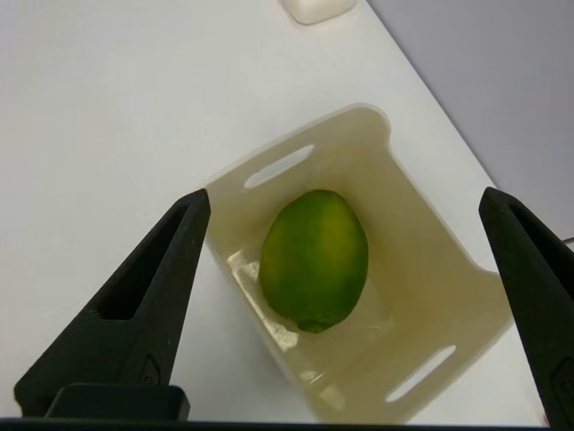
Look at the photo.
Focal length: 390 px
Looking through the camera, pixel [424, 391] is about 27.5 centimetres away.
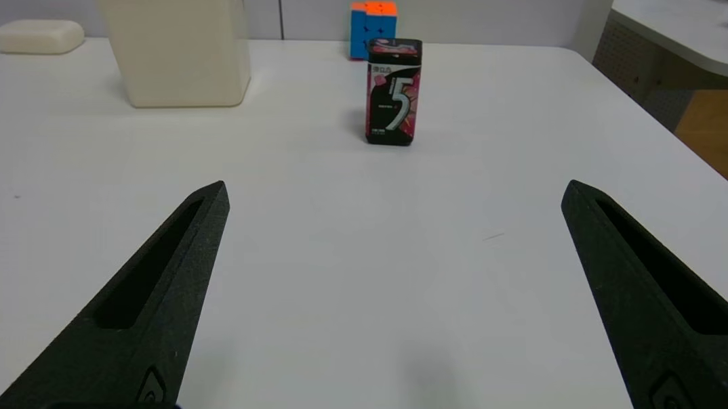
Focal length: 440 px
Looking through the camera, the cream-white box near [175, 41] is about 38.9 centimetres away.
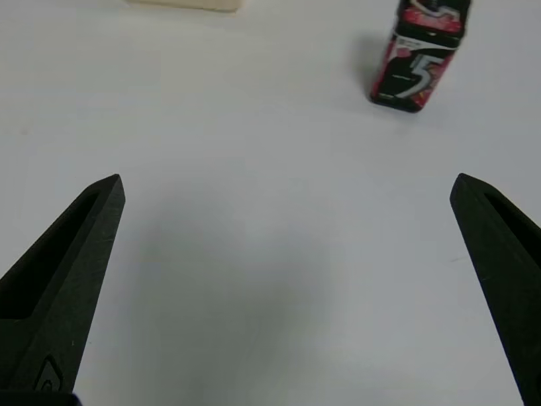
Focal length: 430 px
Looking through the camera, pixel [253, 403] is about 25.3 centimetres away.
